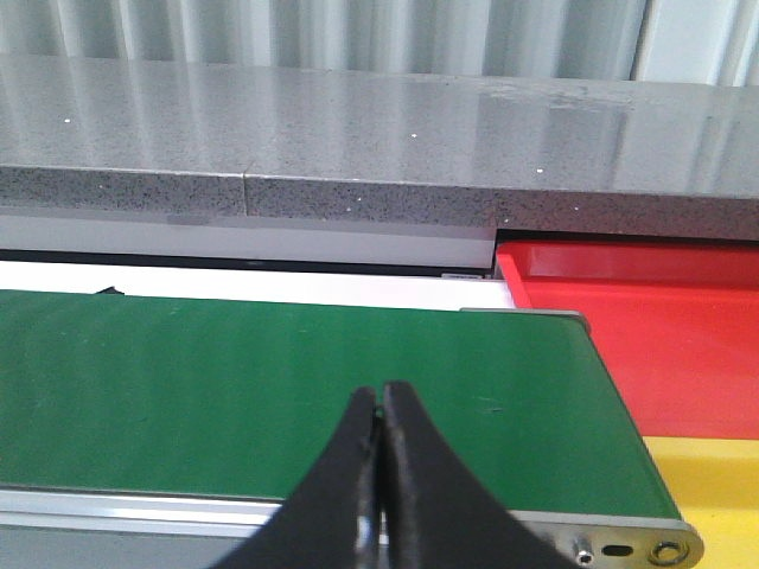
Moving the yellow tray at x=709, y=474 over to the green conveyor belt at x=178, y=396 requires a horizontal shift in the frame to the left.
best vertical move in the frame to get closer to the yellow tray at x=709, y=474: down
